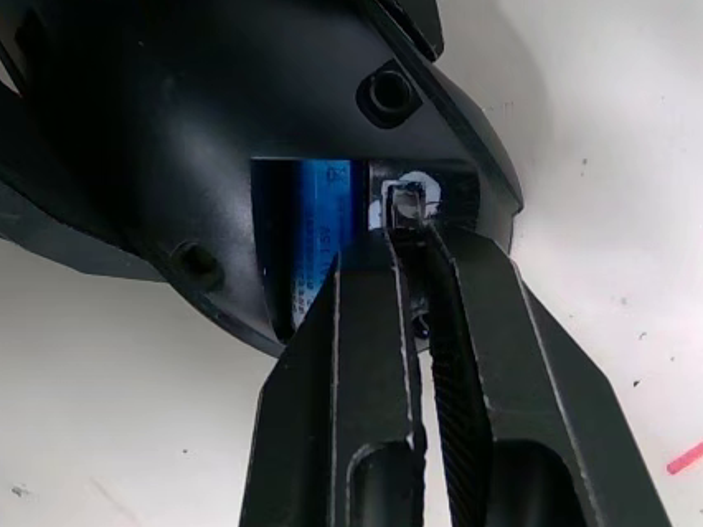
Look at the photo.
Could you check if the receiver seen at (400, 205) is closer to the camera than 20 cm?
Options: No | Yes
Yes
From the camera, how far is the battery seen at (316, 230)?
Options: 95 cm | 22 cm | 46 cm | 11 cm
11 cm
Which is farther out, the spot at (693, 240) or the spot at (2, 190)?
Options: the spot at (2, 190) | the spot at (693, 240)
the spot at (693, 240)
is the spot at (576, 394) further away than 2.8 cm from cam
Options: Yes | No
Yes
